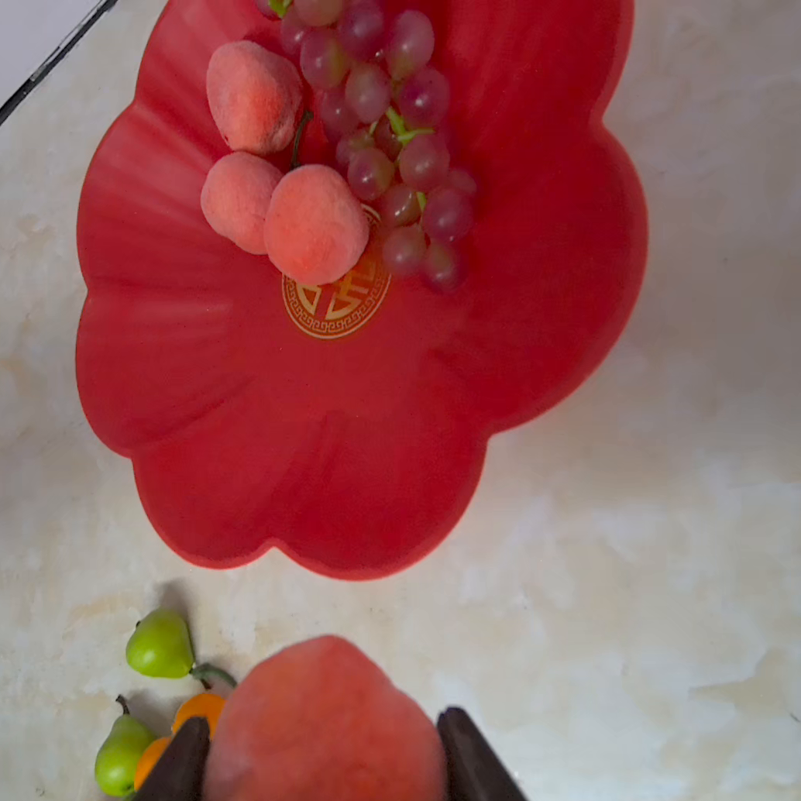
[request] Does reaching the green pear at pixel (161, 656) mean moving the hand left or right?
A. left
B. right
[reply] A. left
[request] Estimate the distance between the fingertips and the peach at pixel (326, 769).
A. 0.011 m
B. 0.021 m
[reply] B. 0.021 m
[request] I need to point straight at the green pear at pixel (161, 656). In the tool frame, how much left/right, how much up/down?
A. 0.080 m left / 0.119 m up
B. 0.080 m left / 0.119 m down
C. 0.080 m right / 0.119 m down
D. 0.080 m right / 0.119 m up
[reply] B. 0.080 m left / 0.119 m down
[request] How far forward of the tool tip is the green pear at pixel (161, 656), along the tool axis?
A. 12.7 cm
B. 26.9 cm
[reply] A. 12.7 cm
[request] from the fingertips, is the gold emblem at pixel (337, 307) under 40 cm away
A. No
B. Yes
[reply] B. Yes
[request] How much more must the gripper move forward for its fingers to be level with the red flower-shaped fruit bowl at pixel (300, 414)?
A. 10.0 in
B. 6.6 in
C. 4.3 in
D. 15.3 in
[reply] B. 6.6 in
